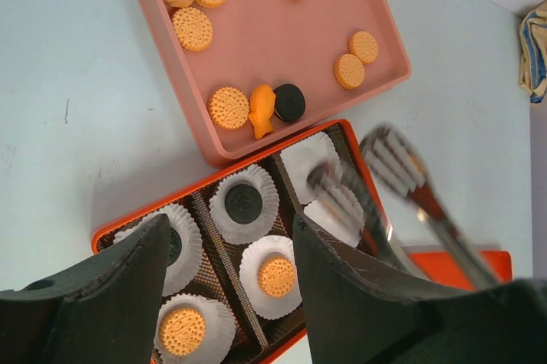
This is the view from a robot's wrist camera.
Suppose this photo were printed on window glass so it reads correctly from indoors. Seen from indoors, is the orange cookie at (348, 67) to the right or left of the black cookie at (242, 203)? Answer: Right
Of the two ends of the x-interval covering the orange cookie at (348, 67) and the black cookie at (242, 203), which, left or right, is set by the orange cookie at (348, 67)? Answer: Right
